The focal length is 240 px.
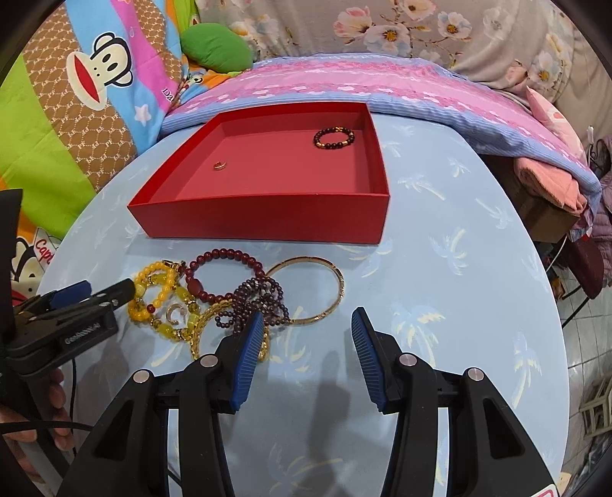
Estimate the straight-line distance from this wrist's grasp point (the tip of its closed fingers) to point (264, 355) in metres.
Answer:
0.039

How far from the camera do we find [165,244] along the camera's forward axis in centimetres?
21.3

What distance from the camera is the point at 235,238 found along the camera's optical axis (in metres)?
0.205

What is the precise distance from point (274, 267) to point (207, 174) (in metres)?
0.186

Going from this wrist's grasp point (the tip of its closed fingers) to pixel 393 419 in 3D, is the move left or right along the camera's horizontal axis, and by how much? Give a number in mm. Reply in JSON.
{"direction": "right", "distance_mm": 49}

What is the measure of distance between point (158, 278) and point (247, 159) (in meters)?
0.192

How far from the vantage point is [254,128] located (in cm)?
33.8

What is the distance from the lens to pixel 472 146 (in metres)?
0.371

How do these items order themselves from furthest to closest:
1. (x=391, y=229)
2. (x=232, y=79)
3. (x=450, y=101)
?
(x=232, y=79) > (x=450, y=101) > (x=391, y=229)

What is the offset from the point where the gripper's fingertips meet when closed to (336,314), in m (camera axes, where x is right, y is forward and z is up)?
(0.018, 0.025, -0.002)

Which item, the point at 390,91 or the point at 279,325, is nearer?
the point at 279,325

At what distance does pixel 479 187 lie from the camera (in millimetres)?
225

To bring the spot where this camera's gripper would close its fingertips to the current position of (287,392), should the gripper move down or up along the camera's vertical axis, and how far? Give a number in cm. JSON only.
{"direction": "down", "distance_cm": 4.5}

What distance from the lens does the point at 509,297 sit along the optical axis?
0.462 ft

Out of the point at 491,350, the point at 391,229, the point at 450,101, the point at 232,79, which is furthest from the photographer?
the point at 232,79

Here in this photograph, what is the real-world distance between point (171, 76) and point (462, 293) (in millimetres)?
807

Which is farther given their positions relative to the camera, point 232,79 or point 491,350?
point 232,79

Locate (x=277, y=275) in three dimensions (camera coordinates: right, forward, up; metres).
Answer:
(-0.022, 0.179, -0.013)

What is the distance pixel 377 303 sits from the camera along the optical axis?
0.156 metres

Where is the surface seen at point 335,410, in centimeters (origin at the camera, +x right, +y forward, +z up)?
(1.6, 11.7, -8.9)

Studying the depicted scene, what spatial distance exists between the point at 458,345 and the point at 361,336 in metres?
0.085

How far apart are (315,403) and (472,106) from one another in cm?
64.9

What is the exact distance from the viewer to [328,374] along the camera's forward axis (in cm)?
13.1

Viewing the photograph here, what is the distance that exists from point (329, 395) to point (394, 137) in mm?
337

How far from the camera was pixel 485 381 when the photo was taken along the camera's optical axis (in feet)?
0.187

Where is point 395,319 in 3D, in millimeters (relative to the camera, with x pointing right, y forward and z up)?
(59, 147, -42)

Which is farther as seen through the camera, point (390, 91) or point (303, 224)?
point (390, 91)
